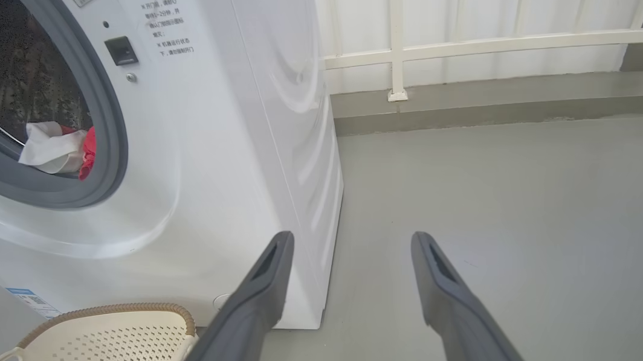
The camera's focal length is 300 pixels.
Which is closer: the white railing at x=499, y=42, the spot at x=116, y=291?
spot at x=116, y=291
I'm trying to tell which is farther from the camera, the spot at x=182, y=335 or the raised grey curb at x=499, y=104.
raised grey curb at x=499, y=104
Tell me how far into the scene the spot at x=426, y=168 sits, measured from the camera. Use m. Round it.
0.76
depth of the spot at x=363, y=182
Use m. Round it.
0.76
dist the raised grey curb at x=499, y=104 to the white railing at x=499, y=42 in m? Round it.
0.18
